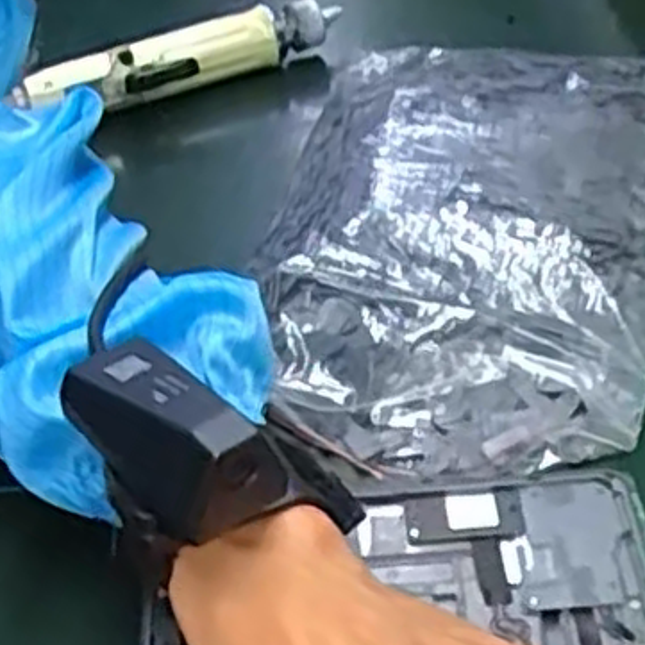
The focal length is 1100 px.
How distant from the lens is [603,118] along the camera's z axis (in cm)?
54.1

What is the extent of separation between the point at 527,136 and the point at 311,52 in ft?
0.581

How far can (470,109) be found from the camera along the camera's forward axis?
1.802 ft

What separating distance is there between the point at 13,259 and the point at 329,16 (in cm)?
34.0

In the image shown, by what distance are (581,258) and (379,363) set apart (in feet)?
0.335

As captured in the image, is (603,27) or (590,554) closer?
(590,554)

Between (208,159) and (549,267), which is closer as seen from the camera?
(549,267)

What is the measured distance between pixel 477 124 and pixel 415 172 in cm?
4.9

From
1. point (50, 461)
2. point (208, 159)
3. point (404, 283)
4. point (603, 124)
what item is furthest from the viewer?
point (208, 159)

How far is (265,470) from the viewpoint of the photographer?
293mm

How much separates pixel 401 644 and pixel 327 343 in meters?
0.180

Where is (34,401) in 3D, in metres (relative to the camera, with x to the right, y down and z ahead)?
(-0.090, 0.024, 0.338)

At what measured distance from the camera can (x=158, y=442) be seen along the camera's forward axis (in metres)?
0.292

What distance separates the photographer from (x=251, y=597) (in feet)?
1.027

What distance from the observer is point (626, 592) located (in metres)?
0.358

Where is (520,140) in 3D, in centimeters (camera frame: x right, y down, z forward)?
(9.3, -8.5, 52.1)

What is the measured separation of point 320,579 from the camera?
0.314 m

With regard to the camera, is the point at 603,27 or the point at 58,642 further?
the point at 603,27

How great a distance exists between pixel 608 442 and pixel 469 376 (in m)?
0.059

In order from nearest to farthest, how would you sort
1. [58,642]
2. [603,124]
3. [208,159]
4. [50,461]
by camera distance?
[50,461]
[58,642]
[603,124]
[208,159]

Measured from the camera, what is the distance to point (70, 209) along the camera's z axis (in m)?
0.377

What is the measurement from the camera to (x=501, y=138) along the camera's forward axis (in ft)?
1.711

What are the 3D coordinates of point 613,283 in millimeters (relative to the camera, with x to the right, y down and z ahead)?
(122, -16, 466)
